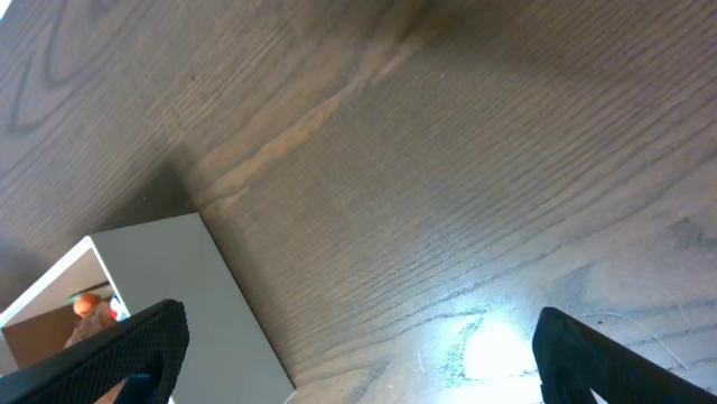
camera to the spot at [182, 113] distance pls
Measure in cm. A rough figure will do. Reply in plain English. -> The distance from the camera to the spot at [182, 113] is 34 centimetres.
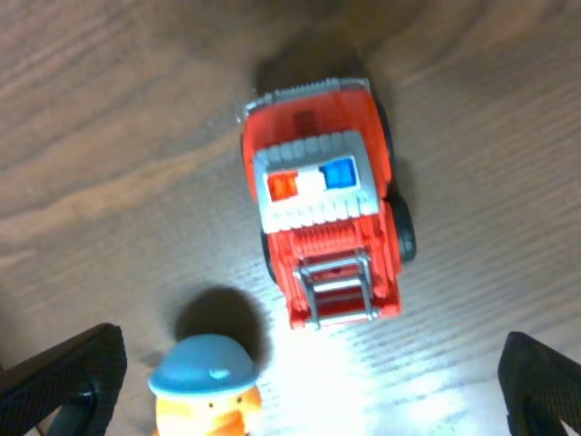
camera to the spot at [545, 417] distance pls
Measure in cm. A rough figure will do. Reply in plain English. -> The distance from the camera to the spot at [545, 417] is 8 centimetres.
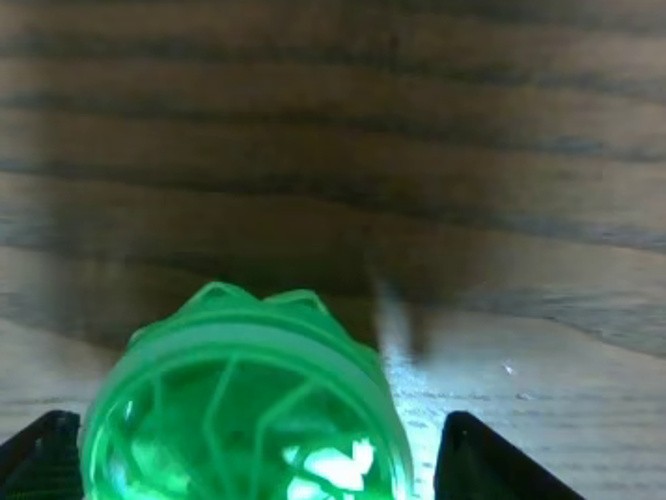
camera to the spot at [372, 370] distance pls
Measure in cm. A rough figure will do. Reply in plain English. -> The distance from the camera to the spot at [372, 370] is 10 centimetres.
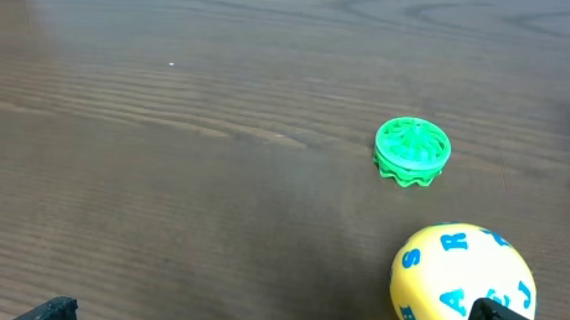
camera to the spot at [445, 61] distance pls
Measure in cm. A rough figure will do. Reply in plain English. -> The distance from the camera to the spot at [445, 61] is 41 centimetres.
